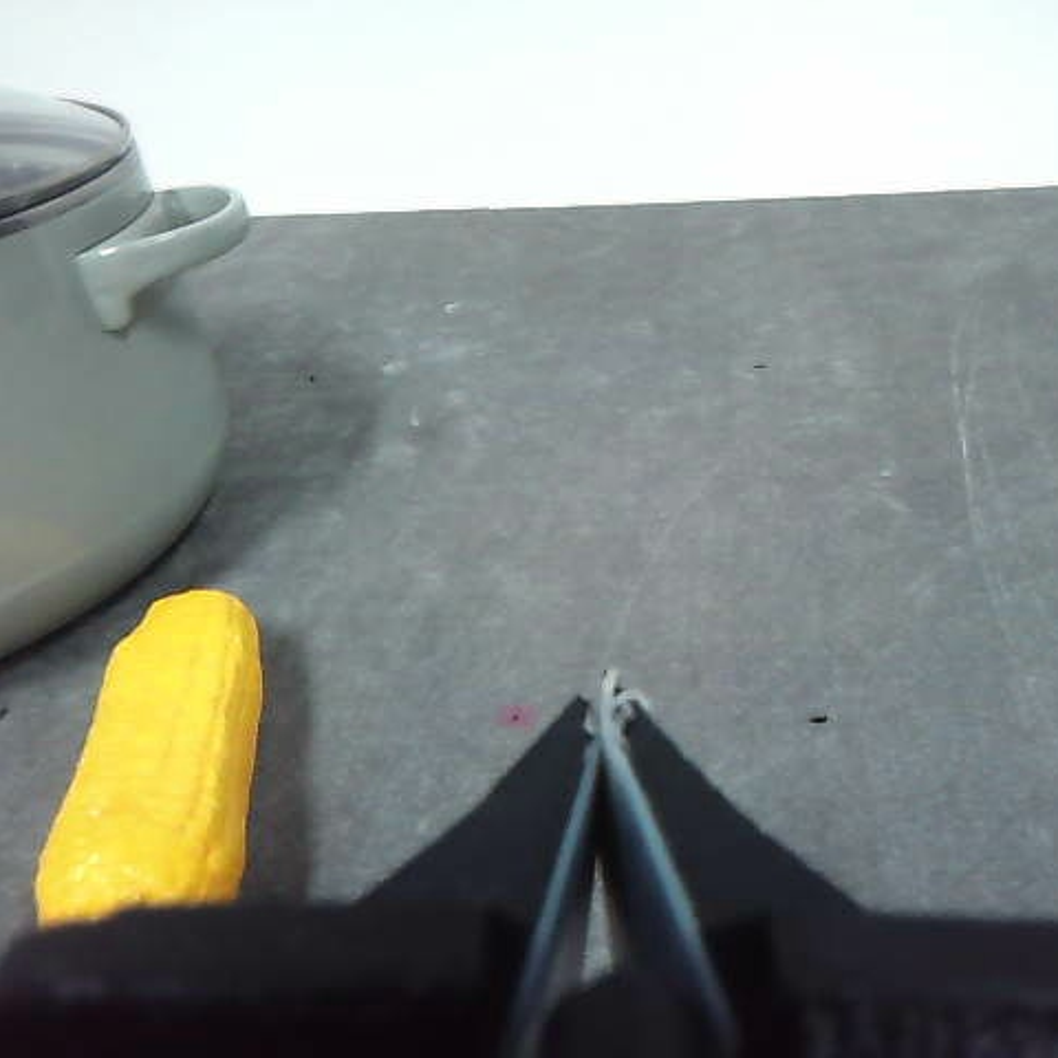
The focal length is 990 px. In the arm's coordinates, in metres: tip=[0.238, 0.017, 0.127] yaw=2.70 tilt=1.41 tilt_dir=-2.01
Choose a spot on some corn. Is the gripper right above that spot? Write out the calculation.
Corn: at (162, 761)
Spot straight below the gripper: below the picture
Error right in the picture ≈ -0.109 m
Error up in the picture ≈ 0.083 m
Picture right, in the arm's axes = (cos(yaw), sin(yaw)) = (cos(2.70), sin(2.70)) = (-0.904, 0.427)
Picture up, in the arm's axes = (-sin(yaw), cos(yaw)) = (-0.427, -0.904)
Move = error right × picture right + error up × picture up = -0.109 × (-0.904, 0.427) + 0.083 × (-0.427, -0.904) = (0.063, -0.122) m
Target = tip + move = (0.238, 0.017) + (0.063, -0.122) = (0.301, -0.105) m
Length of the move = √(0.063² + (-0.122)²) = 0.137 m
Lined up (within 0.02 m)? 0.137 ≥ 0.02, so no
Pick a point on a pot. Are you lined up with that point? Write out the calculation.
Pot: at (34, 397)
Spot straight below the gripper: below the picture
Error right in the picture ≈ -0.167 m
Error up in the picture ≈ 0.173 m
Picture right, in the arm's axes = (cos(yaw), sin(yaw)) = (cos(2.70), sin(2.70)) = (-0.904, 0.427)
Picture up, in the arm's axes = (-sin(yaw), cos(yaw)) = (-0.427, -0.904)
Move = error right × picture right + error up × picture up = -0.167 × (-0.904, 0.427) + 0.173 × (-0.427, -0.904) = (0.077, -0.228) m
Target = tip + move = (0.238, 0.017) + (0.077, -0.228) = (0.315, -0.211) m
Length of the move = √(0.077² + (-0.228)²) = 0.241 m
Lined up (within 0.02 m)? 0.241 ≥ 0.02, so no
